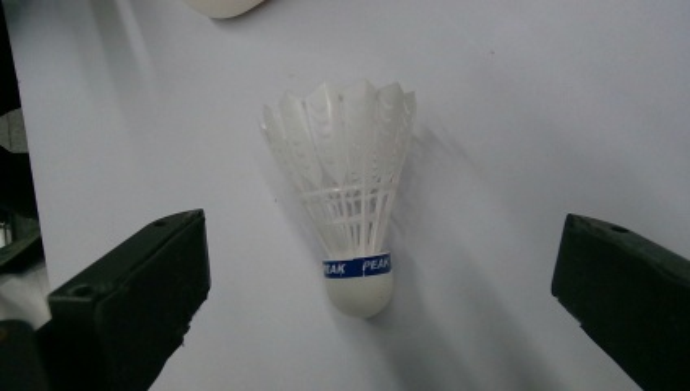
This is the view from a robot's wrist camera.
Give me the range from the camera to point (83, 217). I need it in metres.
Roughly 0.204 metres

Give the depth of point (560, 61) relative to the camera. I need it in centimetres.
Roughly 15.9 centimetres

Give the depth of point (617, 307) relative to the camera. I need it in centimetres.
Roughly 7.2 centimetres

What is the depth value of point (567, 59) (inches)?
Roughly 6.2 inches

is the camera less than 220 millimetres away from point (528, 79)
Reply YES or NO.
YES

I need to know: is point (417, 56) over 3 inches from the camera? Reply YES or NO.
YES

